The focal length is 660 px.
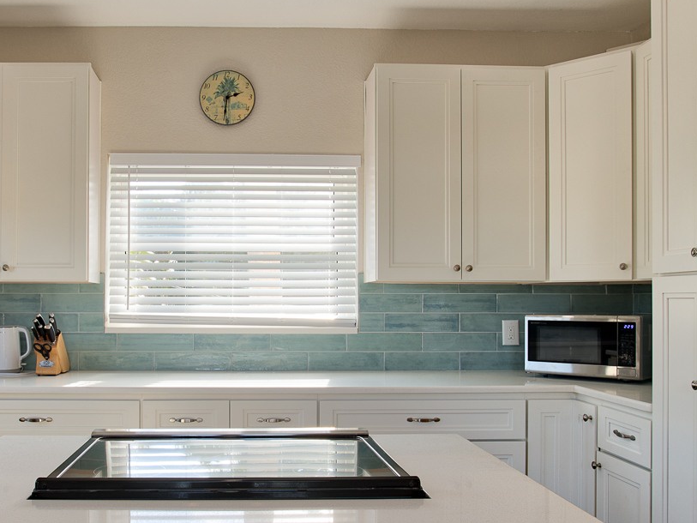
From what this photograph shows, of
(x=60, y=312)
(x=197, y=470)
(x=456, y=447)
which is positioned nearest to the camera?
(x=197, y=470)

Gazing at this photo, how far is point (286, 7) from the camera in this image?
318cm

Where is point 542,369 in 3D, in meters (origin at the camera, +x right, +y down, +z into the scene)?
(0.87, 0.51, 3.20)

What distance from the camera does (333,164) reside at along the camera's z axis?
11.2ft

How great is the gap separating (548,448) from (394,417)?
67 centimetres

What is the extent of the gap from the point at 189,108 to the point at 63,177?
29.9 inches

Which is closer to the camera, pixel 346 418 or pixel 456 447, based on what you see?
pixel 456 447

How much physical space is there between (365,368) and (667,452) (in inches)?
54.9

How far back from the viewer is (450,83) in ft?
10.7

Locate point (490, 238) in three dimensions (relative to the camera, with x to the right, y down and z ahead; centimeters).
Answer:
(64, -10, 324)

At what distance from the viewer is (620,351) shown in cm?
302

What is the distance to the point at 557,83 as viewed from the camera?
3.30 metres

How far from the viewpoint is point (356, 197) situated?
3.47 metres

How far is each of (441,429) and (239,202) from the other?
1.47 meters

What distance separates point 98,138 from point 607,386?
259 cm

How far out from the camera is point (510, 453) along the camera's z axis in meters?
2.91

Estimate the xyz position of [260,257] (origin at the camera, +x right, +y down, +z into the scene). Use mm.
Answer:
(-457, -18, 3357)

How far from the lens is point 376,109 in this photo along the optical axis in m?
3.19

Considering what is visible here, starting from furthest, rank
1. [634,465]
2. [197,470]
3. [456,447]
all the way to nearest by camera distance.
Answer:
[634,465], [456,447], [197,470]

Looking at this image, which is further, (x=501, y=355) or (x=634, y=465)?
(x=501, y=355)

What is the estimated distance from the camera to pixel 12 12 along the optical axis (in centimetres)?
304

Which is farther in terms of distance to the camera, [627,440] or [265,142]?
[265,142]

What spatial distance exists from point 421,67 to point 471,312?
1235 mm
